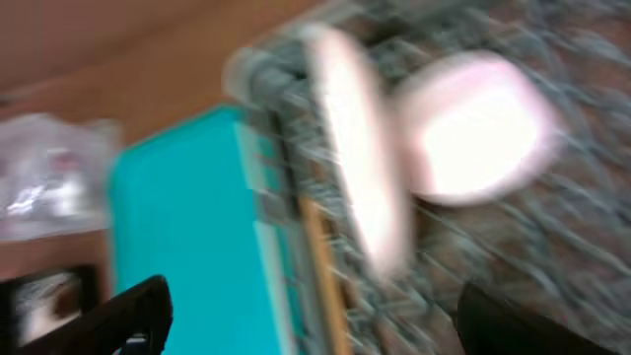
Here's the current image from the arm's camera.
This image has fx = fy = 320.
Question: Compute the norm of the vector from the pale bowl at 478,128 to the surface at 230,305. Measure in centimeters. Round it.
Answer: Measured in 3D, the distance from the pale bowl at 478,128 to the surface at 230,305 is 35 centimeters.

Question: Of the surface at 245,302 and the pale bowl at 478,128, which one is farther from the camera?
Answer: Of the pair the pale bowl at 478,128 and the surface at 245,302, the one farther out is the surface at 245,302.

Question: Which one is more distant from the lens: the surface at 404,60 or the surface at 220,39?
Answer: Of the surface at 404,60 and the surface at 220,39, the camera is farther from the surface at 220,39.

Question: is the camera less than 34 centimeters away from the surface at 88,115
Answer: no

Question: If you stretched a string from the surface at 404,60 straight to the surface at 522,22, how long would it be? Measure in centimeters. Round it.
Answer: distance from the surface at 404,60 to the surface at 522,22 is roughly 11 centimeters

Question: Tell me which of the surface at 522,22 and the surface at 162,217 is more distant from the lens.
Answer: Looking at the surface at 522,22 and the surface at 162,217, the one further back is the surface at 162,217.

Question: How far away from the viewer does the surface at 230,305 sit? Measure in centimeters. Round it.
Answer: The photo places the surface at 230,305 at a depth of 41 centimeters.

